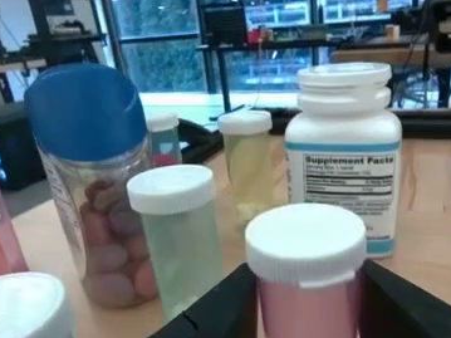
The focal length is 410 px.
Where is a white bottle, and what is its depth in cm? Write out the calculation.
Position in the image: (344, 155)
Edges: (287, 155), (399, 161)
Apparent span = √((399 - 287)² + (161 - 155)²) = 112 px
Physical span ≈ 4.7 cm
Distance = focal length × physical span / apparent span = 410 × 4.7 / 112 = 17.2 cm
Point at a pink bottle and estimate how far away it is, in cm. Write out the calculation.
Position in the image: (303, 318)
Edges: (261, 317), (358, 317)
Apparent span = 358 - 261 = 97 px
Physical span ≈ 2.2 cm
Distance = focal length × physical span / apparent span = 410 × 2.2 / 97 = 9.3 cm
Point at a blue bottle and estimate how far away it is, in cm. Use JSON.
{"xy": [87, 167], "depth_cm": 13.8}
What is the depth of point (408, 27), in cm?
220.2
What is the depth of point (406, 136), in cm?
51.9
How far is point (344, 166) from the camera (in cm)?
16.9
